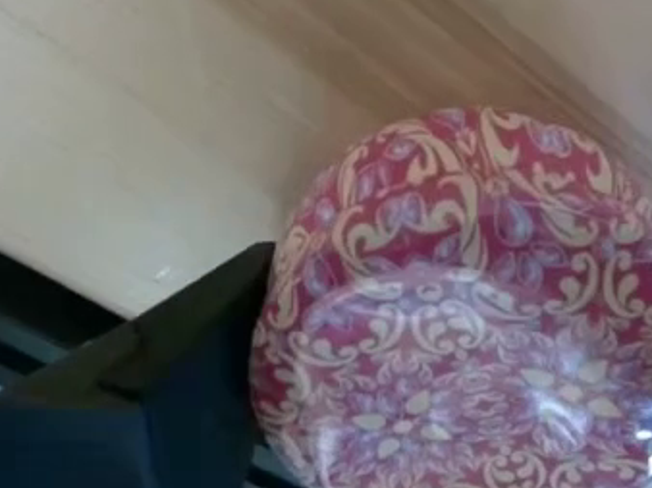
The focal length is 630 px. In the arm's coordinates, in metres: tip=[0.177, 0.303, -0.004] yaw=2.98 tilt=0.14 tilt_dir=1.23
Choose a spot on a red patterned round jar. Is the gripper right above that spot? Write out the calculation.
Red patterned round jar: at (487, 313)
Going straight down, the gripper lands at: (474, 275)
Offset right in the picture ≈ 0.000 m
Offset up in the picture ≈ 0.014 m (as if seen from straight overhead; perspective puts the point's pixel below the landing spot)
Picture right, in the arm's axes = (cos(yaw), sin(yaw)) = (cos(2.98), sin(2.98)) = (-0.987, 0.161)
Picture up, in the arm's axes = (-sin(yaw), cos(yaw)) = (-0.161, -0.987)
Move = offset right × picture right + offset up × picture up = 0.000 × (-0.987, 0.161) + 0.014 × (-0.161, -0.987) = (-0.002, -0.014) m
Target = tip + move = (0.177, 0.303) + (-0.002, -0.014) = (0.175, 0.289) m
Length of the move = √((-0.002)² + (-0.014)²) = 0.014 m
Lined up (within 0.02 m)? 0.014 < 0.02, so yes
